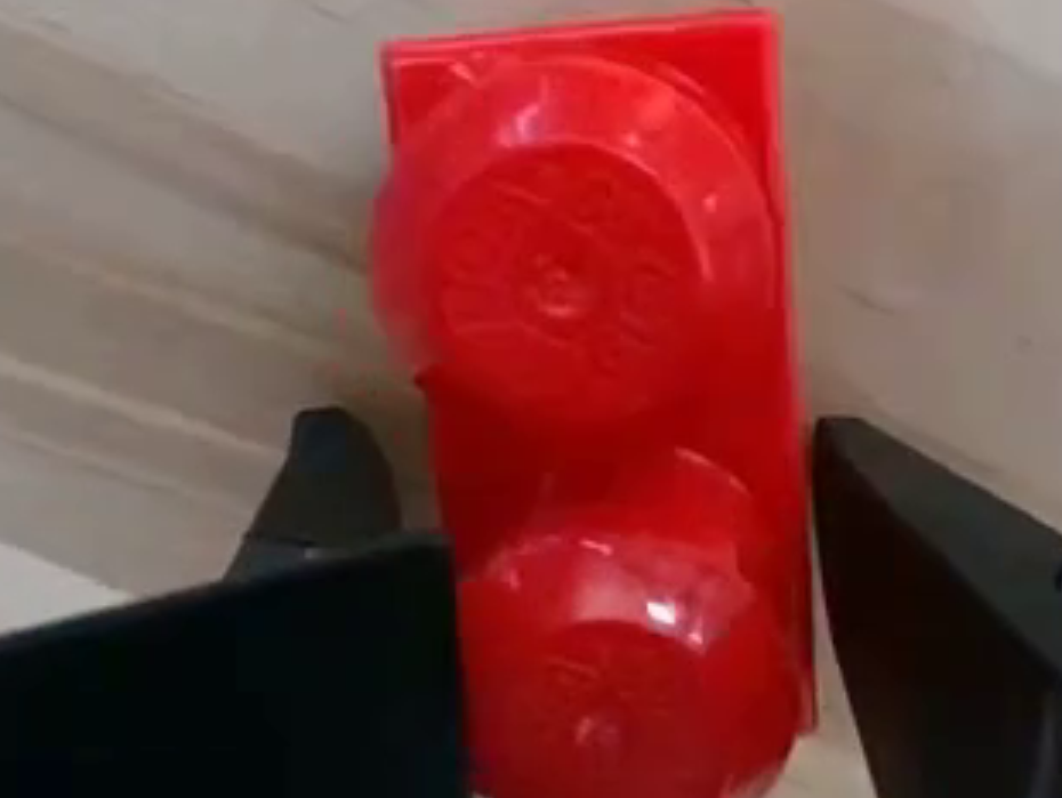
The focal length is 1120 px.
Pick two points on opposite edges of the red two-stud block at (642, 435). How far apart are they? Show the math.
Physical size ≈ 3.1 cm
Edges: (431, 453), (810, 421)
Apparent size = sqrt((810 - 431)^2 + (453 - 421)^2) = 380 px
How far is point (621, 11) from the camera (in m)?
0.100
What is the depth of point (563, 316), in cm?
7.7
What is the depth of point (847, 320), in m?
0.105
